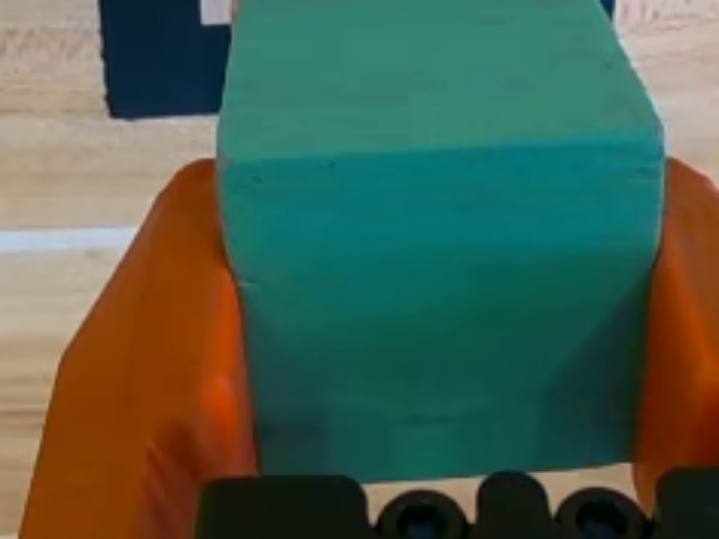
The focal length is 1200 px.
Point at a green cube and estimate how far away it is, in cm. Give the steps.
Position in the image: (437, 144)
Edge pixels: (226, 243), (658, 211)
Apparent size = √((658 - 226)² + (243 - 211)²) = 433 px
Real size ≈ 4.0 cm
Depth = focal length · real size / apparent size = 1200 · 4.0 / 433 = 11.1 cm
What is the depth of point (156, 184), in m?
0.256
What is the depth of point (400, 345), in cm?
11.7
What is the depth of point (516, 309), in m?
0.115
